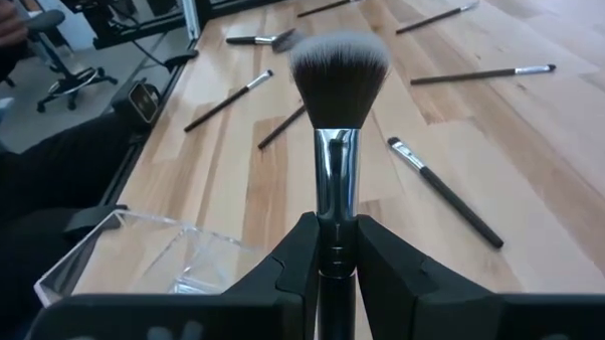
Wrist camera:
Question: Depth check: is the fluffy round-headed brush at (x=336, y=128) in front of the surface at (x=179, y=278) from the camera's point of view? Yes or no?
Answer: Yes

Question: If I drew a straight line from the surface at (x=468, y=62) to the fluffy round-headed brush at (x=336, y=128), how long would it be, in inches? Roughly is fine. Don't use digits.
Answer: Fourteen inches

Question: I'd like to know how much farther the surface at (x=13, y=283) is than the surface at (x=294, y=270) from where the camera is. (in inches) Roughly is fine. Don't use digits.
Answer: Nine inches

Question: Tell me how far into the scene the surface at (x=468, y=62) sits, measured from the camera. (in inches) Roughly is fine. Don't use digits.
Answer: Fifteen inches

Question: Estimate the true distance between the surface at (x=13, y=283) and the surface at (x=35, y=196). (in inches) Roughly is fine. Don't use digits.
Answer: Six inches

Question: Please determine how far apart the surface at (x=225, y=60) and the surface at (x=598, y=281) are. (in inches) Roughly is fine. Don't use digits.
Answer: Twenty-one inches

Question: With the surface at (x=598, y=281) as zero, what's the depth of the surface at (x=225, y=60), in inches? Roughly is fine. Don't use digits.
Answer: Fifteen inches

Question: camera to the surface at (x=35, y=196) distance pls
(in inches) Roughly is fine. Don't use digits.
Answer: Seventeen inches

